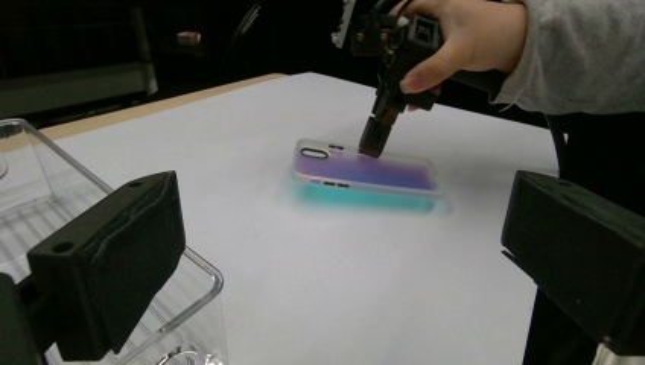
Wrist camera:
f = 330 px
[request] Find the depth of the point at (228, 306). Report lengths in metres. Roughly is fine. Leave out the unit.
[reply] 0.22
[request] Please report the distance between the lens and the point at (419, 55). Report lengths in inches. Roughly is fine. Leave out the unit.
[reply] 11
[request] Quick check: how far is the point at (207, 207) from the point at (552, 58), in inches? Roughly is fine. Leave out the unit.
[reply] 13
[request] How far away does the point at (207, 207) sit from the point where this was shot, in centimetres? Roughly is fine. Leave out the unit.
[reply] 30
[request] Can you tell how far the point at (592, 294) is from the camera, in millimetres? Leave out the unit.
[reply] 67
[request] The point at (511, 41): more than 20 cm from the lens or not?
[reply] Yes.
